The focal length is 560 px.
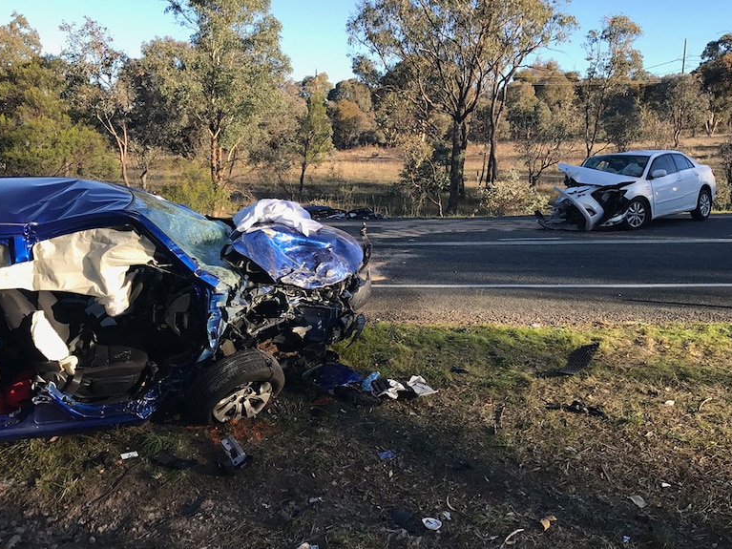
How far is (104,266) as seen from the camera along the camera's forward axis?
3503 mm

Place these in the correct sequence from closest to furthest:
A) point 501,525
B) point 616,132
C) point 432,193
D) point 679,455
point 501,525, point 679,455, point 432,193, point 616,132

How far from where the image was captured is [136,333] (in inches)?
164

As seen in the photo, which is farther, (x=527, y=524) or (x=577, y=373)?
(x=577, y=373)

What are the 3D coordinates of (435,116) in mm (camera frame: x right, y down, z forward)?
(3278, -7465, 26545)

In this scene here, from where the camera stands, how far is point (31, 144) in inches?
971

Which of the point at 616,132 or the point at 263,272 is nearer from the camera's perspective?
the point at 263,272

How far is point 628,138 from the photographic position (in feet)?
103

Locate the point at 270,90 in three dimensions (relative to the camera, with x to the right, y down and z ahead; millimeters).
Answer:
(-3859, -7441, 22671)

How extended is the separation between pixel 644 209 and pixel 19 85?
28.1m

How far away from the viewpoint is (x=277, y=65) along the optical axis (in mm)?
23267

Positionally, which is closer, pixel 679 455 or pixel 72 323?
pixel 679 455

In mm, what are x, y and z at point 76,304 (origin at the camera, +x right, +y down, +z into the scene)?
(-2160, 221, 4172)

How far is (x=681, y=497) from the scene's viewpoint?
9.82 ft

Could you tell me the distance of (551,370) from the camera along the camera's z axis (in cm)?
455

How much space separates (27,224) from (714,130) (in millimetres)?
50102

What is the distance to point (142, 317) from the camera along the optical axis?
165 inches

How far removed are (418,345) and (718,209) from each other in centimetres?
1590

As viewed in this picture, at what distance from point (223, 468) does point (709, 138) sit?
4784 cm

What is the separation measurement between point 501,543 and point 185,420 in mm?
2185

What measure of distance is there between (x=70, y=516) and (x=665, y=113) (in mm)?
40206

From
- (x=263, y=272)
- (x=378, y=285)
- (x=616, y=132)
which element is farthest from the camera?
(x=616, y=132)

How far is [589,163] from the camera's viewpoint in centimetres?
1278
